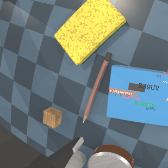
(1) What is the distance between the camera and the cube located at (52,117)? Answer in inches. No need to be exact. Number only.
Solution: 11
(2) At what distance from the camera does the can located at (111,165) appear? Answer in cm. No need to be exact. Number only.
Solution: 25
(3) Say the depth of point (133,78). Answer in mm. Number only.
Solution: 209
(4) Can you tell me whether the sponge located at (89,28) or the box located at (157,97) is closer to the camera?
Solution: box
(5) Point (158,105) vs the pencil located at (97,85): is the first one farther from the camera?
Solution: No.
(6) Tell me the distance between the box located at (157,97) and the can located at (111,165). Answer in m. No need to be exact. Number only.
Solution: 0.15
